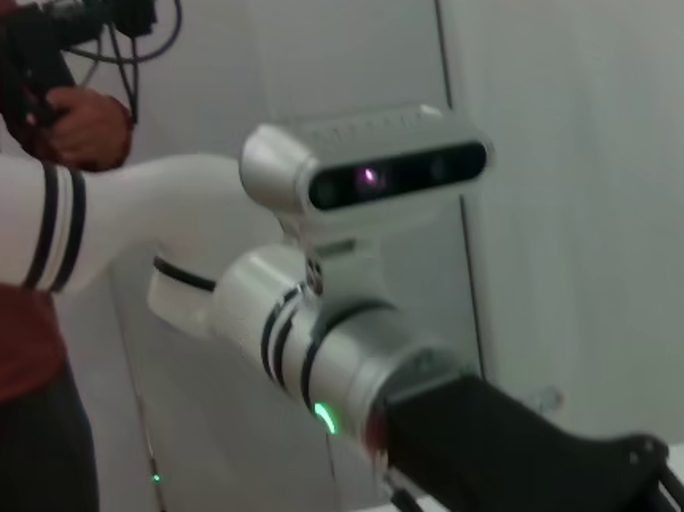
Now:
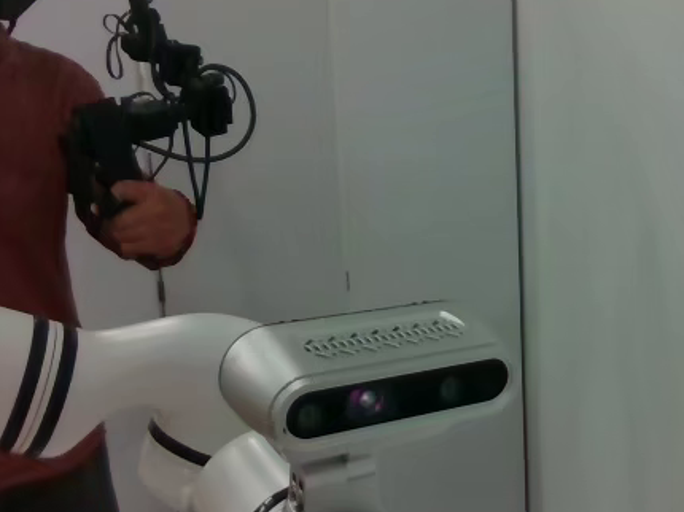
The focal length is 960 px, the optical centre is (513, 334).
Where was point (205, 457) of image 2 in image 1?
[212, 283]
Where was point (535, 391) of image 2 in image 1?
[484, 283]
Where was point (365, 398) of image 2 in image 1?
[369, 176]
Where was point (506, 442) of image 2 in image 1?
[461, 336]
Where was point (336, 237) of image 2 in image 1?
hidden
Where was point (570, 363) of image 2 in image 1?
[516, 249]
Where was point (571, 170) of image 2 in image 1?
[500, 56]
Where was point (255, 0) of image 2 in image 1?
out of view
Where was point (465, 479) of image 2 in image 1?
hidden
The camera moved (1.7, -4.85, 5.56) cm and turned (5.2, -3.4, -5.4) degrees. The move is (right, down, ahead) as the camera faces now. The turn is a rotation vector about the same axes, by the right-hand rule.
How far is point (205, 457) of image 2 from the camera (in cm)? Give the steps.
Same point in image 1: (212, 283)
Lens distortion: small
Corrected for the turn = (212, 283) rotated by (-5.2, 3.4, 5.4) degrees = (276, 345)
Parallax in y = 345 − 457 = -112 px
Pixels from centre = 345 − 334 = 11 px
Depth = (focal length × move down − pixels from centre × move ahead) / parallax = (960 × (-4.85) − 11 × 5.56) / (-112) = (-4656 − 61.16) / (-112) = -4717.16 / (-112) = 42.1 cm
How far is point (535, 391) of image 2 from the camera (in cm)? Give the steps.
Same point in image 1: (484, 283)
Lens distortion: small
Corrected for the turn = (484, 283) rotated by (-5.2, 3.4, 5.4) degrees = (542, 370)
Parallax in y = 370 − 391 = -21 px
Pixels from centre = 370 − 334 = 36 px
Depth = (focal length × move down − pixels from centre × move ahead) / parallax = (960 × (-4.85) − 36 × 5.56) / (-21) = (-4656 − 200.16) / (-21) = -4856.16 / (-21) = 231.2 cm
